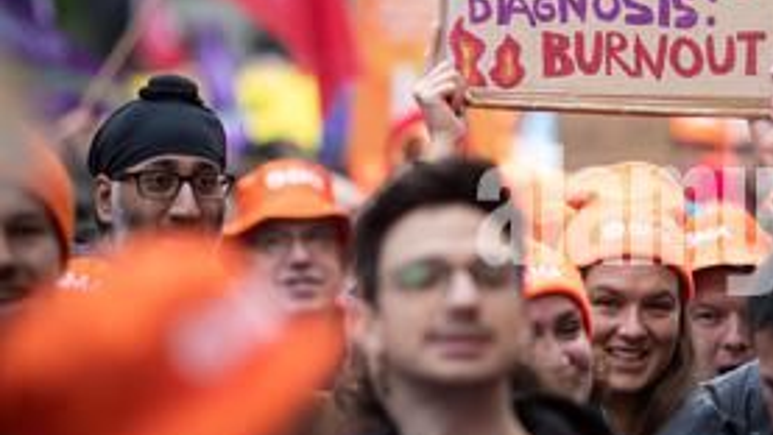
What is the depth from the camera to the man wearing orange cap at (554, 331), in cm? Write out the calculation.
Edge pixels: (554, 249), (563, 395)
Physical size across the view ≈ 32.4 cm
Size in pixels = √((563 - 554)² + (395 - 249)²) = 146 px
Focal length ≈ 5450 px
Depth = focal length × physical size / size in pixels = 5450 × 32.4 / 146 = 1209.5 cm
